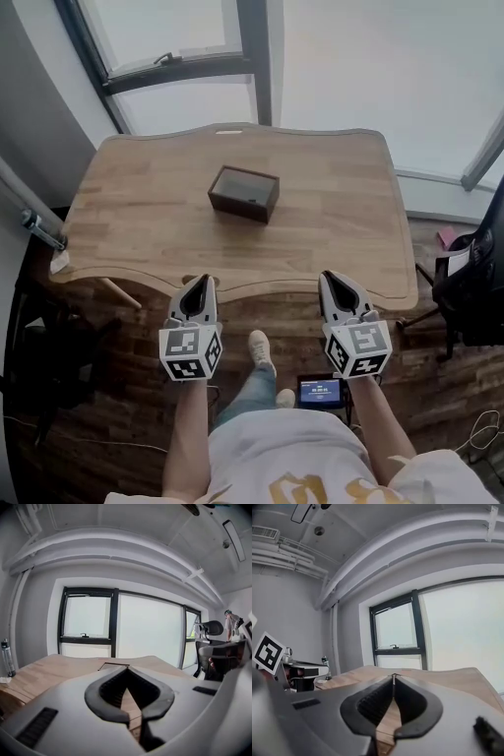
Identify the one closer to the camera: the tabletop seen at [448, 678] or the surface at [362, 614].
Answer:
The tabletop seen at [448, 678]
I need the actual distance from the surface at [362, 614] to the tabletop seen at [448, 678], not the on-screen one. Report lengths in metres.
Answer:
1.55 m
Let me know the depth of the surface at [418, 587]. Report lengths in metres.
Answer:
1.06 m
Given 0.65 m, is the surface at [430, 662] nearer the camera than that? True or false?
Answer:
False
